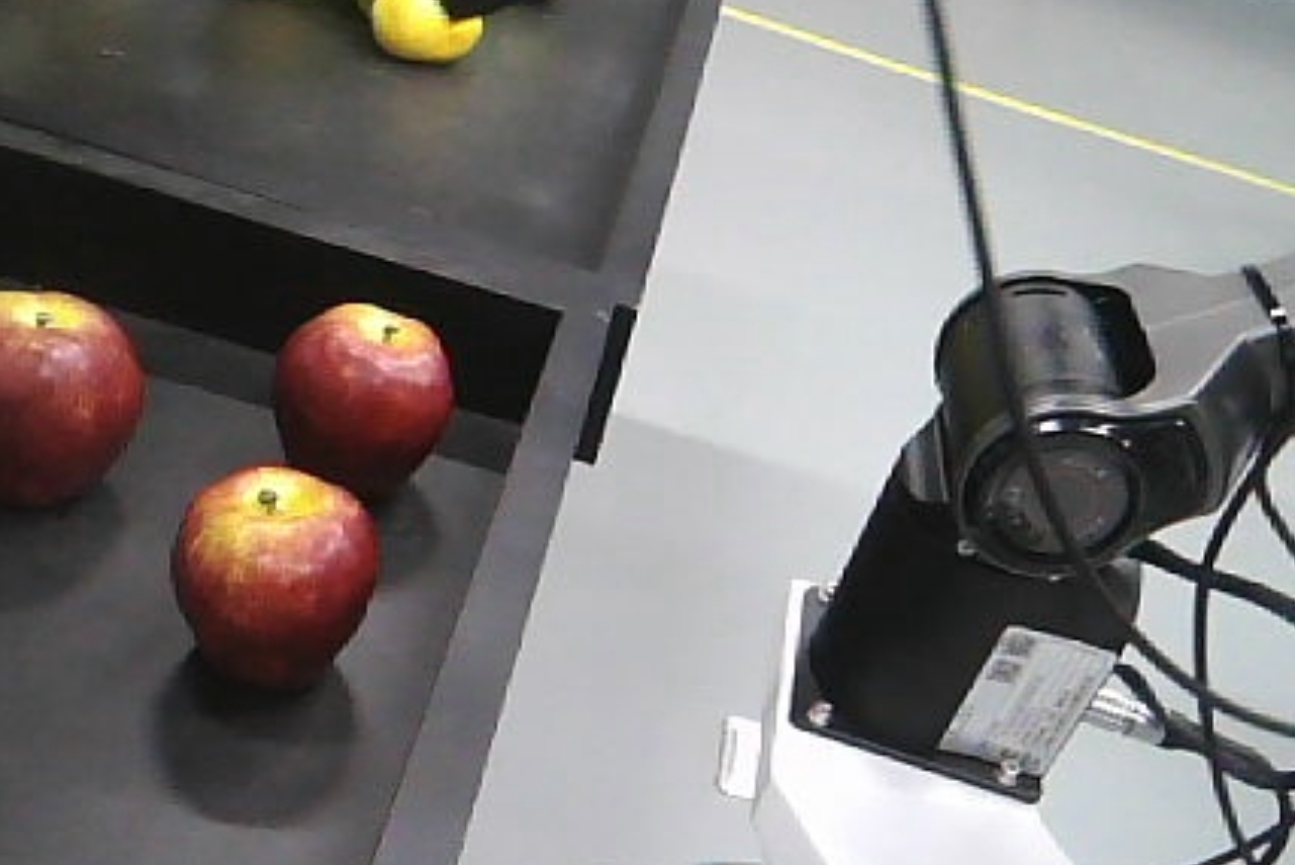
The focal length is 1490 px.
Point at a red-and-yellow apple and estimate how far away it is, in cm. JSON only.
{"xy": [365, 396], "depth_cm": 63.3}
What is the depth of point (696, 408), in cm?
218.8
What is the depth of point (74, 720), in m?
0.543
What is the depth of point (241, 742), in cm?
55.6
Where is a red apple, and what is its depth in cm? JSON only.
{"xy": [40, 386], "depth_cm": 57.7}
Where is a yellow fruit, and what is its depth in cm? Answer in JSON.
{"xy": [413, 25], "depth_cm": 104.6}
